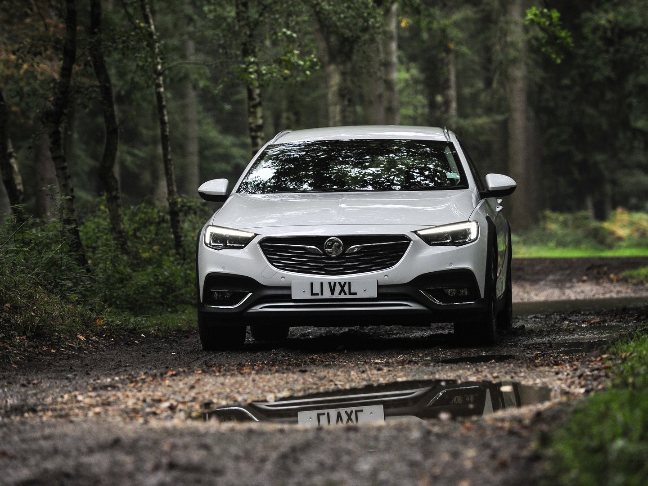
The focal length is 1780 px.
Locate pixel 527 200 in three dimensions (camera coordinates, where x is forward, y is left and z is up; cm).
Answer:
(5946, -680, 140)

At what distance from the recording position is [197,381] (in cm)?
1135

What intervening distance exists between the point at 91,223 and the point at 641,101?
41.0 m

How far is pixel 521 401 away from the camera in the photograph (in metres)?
9.42

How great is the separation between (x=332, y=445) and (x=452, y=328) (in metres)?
11.1

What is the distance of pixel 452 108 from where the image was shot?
2878 inches

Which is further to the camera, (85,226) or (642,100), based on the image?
(642,100)

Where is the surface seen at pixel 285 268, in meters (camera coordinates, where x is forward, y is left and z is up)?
(13.40, 0.29, -0.19)

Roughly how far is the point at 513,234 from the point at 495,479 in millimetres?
52890

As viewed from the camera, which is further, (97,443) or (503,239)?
(503,239)

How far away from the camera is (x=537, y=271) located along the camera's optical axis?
37788 mm

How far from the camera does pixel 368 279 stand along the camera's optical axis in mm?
13209

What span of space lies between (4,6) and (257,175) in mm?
27244

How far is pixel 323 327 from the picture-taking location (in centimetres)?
1994

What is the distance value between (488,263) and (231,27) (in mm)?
20049

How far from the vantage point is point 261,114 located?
96.0 ft

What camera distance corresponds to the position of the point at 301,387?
10.8 m

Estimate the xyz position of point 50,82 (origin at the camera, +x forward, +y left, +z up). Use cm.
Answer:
(2544, 390, 230)

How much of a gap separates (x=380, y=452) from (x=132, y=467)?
1028mm

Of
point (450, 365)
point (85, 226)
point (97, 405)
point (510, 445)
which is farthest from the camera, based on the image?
point (85, 226)

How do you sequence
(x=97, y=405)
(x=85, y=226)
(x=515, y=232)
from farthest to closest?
(x=515, y=232), (x=85, y=226), (x=97, y=405)

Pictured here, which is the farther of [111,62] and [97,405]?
[111,62]

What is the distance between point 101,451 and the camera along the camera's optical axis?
765 centimetres
